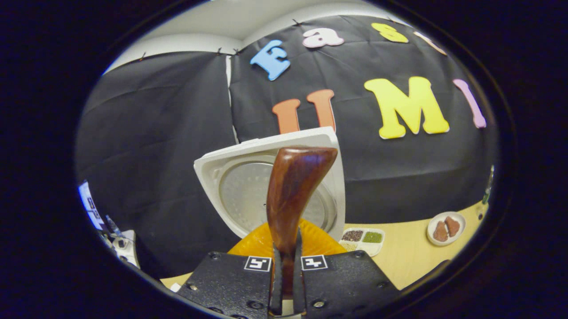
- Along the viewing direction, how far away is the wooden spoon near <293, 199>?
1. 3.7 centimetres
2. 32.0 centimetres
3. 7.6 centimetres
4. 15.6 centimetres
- 3. 7.6 centimetres
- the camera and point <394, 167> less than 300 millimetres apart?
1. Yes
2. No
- 2. No
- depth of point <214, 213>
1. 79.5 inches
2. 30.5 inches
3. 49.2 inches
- 2. 30.5 inches
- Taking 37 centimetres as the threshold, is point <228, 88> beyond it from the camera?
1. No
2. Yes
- 2. Yes
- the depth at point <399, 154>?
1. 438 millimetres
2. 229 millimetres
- 1. 438 millimetres
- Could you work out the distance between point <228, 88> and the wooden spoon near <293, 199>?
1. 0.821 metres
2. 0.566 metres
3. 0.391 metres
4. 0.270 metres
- 1. 0.821 metres
